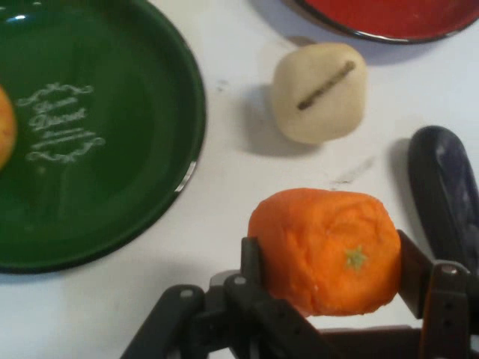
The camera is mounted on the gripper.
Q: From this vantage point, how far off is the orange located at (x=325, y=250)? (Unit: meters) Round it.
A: Approx. 0.15 m.
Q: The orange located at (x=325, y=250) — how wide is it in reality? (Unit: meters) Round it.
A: Approx. 0.05 m.
